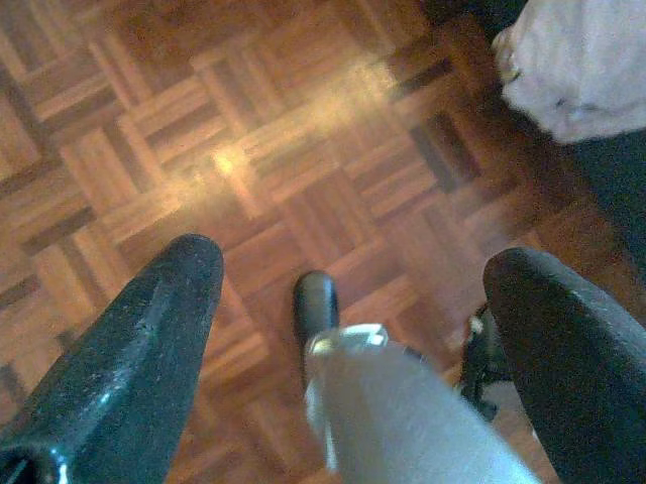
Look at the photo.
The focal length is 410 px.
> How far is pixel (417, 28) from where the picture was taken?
679 millimetres
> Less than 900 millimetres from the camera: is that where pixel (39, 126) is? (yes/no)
Yes
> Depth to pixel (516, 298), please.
90 millimetres
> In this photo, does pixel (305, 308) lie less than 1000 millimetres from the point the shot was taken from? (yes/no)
Yes
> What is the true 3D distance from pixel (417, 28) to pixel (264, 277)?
482 millimetres
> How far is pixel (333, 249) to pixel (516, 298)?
573 millimetres
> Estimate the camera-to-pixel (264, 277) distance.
652 millimetres
